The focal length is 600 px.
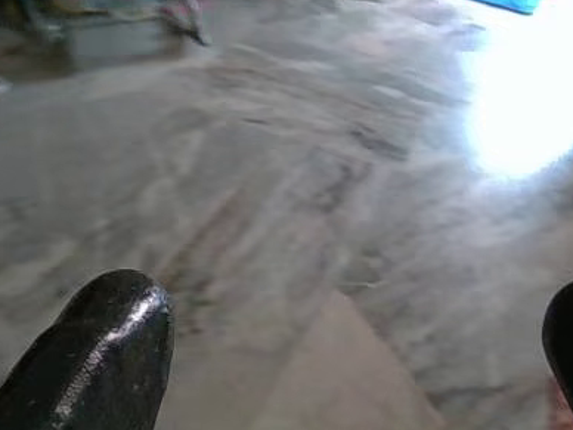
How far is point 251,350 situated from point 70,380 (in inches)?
39.83

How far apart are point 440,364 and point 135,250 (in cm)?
64.1

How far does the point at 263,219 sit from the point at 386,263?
287 millimetres

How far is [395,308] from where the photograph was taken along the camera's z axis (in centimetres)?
116.2

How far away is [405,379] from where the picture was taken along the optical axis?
1033 millimetres

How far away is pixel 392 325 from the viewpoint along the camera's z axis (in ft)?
3.696

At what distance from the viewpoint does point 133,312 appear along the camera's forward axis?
3.47 inches

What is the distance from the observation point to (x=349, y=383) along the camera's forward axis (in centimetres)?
101.6

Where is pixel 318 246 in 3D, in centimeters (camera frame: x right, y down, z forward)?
(6.9, 6.6, 128.5)

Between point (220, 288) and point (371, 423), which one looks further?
point (220, 288)

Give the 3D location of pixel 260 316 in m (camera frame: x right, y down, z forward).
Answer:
(-0.047, 0.190, 1.118)

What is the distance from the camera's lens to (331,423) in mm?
955

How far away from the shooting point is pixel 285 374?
1021mm

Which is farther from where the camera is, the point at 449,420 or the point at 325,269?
the point at 325,269

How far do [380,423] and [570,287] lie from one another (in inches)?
36.78

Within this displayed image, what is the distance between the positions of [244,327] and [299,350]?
0.365ft

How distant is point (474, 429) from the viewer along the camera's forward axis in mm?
962

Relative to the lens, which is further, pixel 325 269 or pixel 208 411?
pixel 325 269

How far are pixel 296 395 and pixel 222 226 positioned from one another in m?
0.448

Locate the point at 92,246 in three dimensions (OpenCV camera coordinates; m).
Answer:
(-0.388, 0.063, 1.230)

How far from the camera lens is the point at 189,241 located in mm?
1263
